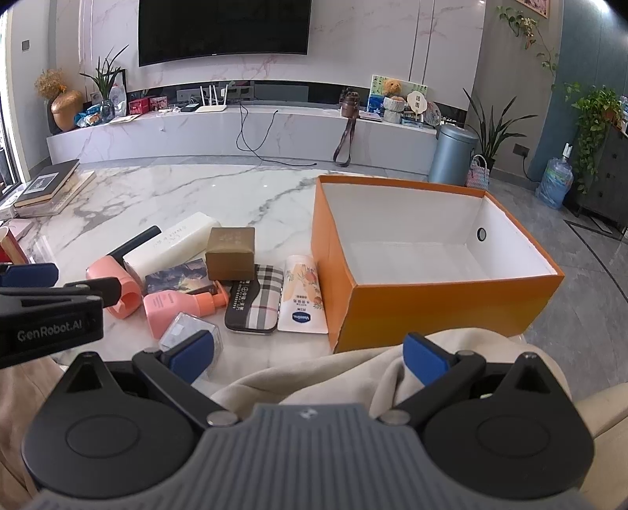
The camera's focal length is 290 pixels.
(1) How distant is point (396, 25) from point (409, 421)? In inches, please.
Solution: Approximately 84.8 inches
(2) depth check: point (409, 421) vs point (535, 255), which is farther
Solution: Point (535, 255)
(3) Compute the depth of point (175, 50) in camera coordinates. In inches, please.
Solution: Approximately 57.1 inches
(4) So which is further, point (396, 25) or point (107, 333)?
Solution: Point (396, 25)
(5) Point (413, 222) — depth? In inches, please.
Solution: Approximately 17.9 inches
